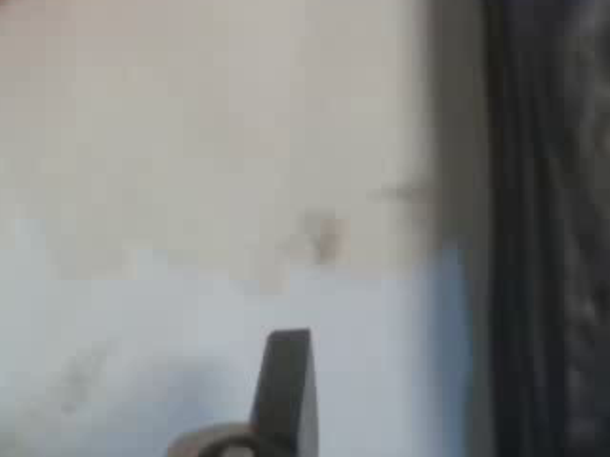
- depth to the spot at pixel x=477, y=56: 237 millimeters
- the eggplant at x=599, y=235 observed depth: 204 millimeters
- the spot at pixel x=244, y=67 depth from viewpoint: 233 millimeters
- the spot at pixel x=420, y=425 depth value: 234 millimeters
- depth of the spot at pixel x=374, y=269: 234 millimeters
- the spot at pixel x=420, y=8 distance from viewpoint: 236 millimeters
